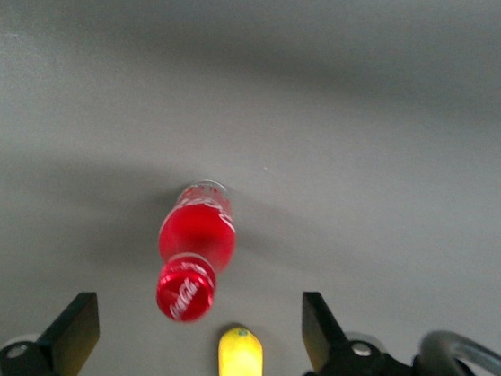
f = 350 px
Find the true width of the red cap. Roughly 2.6cm
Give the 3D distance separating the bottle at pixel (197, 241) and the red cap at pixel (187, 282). Roughly 4.7cm
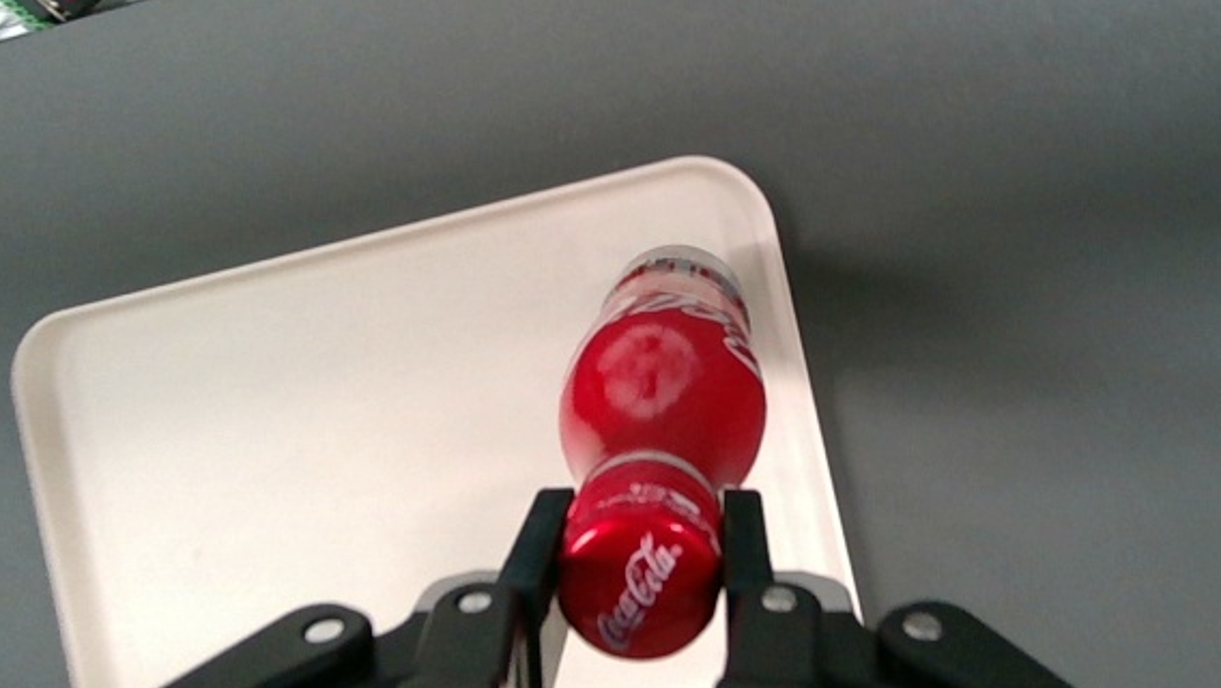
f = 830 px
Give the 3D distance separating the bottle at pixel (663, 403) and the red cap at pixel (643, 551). Roughly 5.0cm
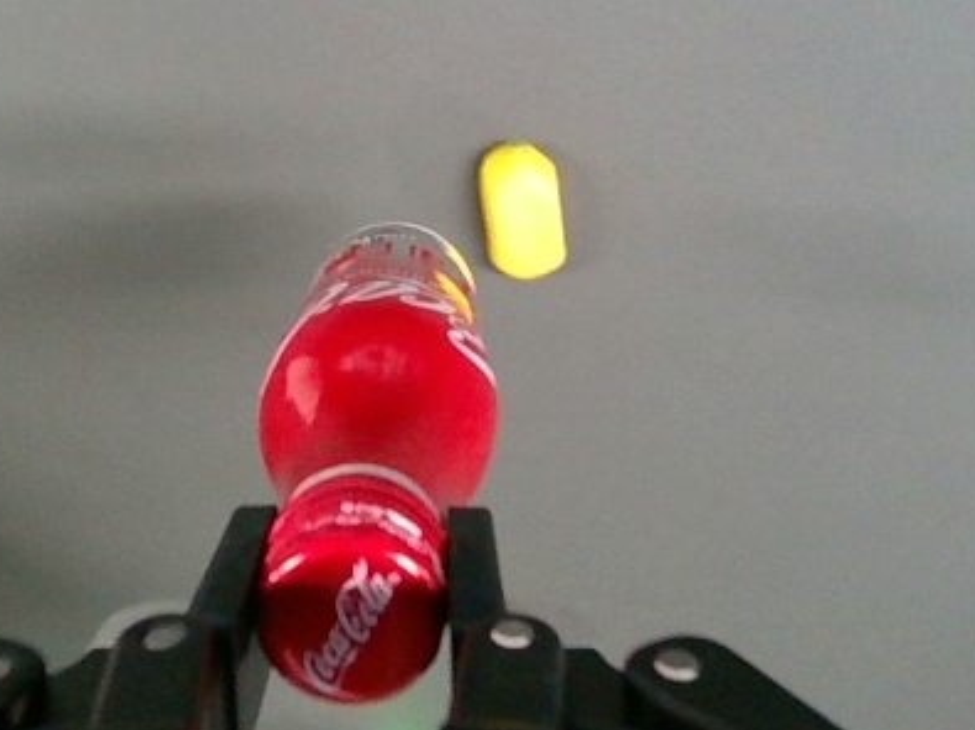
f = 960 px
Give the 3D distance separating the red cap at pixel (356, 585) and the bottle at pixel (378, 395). Roughly 5.4cm
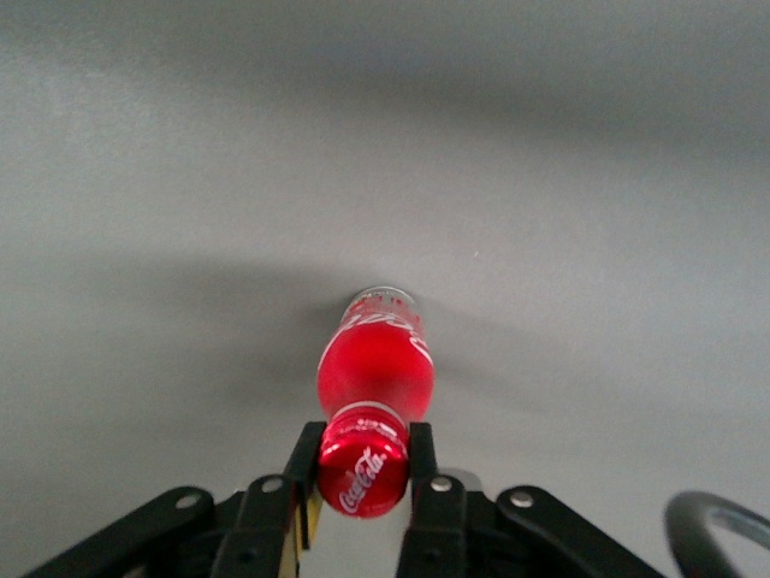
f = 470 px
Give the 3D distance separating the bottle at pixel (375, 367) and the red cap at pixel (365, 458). Roughly 5.4cm
